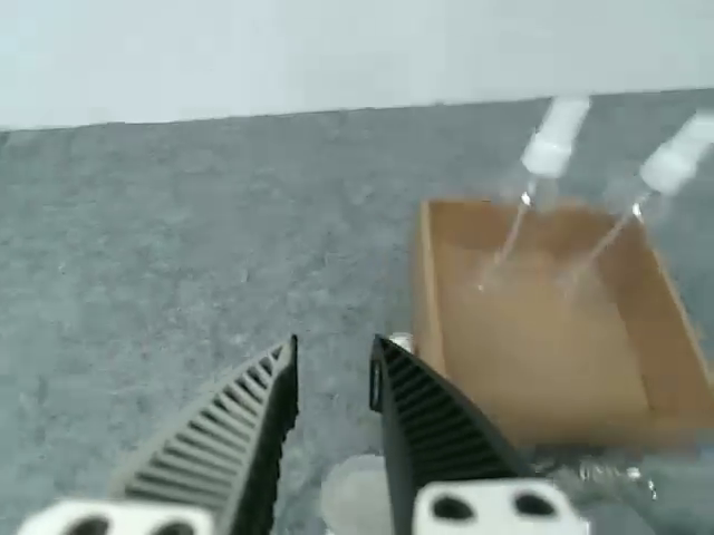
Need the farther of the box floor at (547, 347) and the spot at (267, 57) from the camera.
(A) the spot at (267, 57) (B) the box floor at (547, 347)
(A) the spot at (267, 57)
